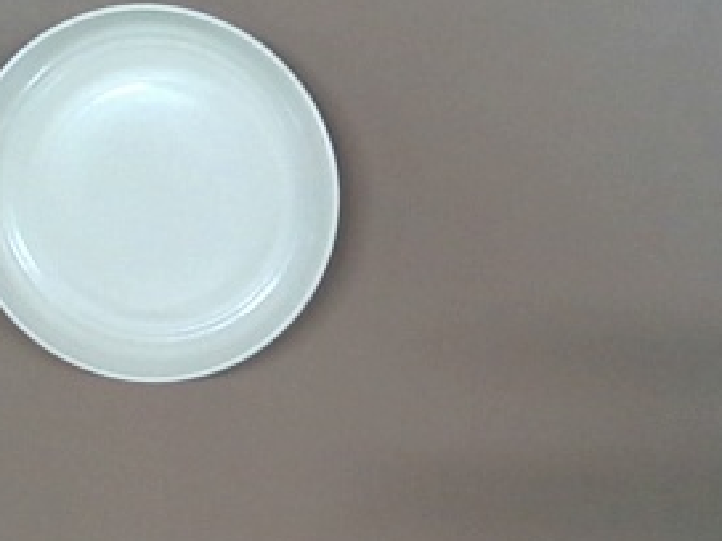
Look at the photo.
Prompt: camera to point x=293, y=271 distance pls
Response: Approximately 55.8 centimetres

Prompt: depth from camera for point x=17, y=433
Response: Approximately 58.0 centimetres

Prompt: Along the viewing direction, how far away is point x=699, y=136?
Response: Approximately 57.6 centimetres

